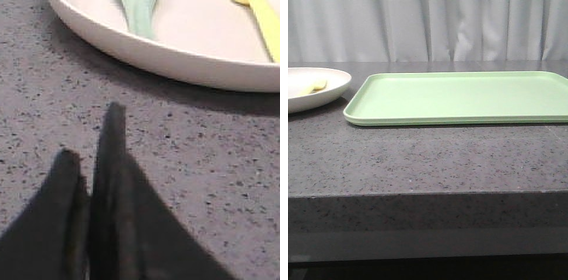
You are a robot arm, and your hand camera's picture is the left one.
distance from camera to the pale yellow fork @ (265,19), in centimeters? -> About 39.5 centimeters.
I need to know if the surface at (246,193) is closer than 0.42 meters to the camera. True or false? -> True.
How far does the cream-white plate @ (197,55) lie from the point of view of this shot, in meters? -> About 0.288 meters.
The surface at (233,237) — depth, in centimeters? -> About 23.1 centimeters.
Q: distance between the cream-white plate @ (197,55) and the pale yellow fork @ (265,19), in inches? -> About 5.0 inches.
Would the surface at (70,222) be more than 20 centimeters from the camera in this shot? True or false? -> False.
